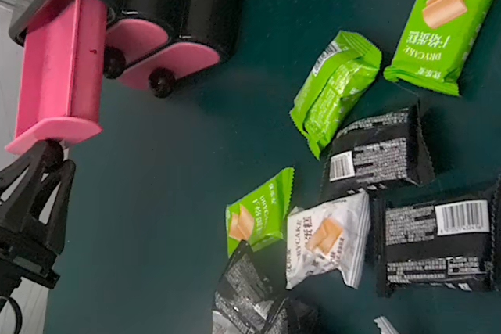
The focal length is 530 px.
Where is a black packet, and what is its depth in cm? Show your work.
Position in the image: (377, 153)
Edge pixels: (324, 160), (425, 143)
Apparent size = √((425 - 324)² + (160 - 143)²) = 102 px
Real size ≈ 6.3 cm
Depth = focal length · real size / apparent size = 530 · 6.3 / 102 = 32.7 cm
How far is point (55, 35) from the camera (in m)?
0.496
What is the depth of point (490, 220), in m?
0.261
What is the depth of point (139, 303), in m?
0.551
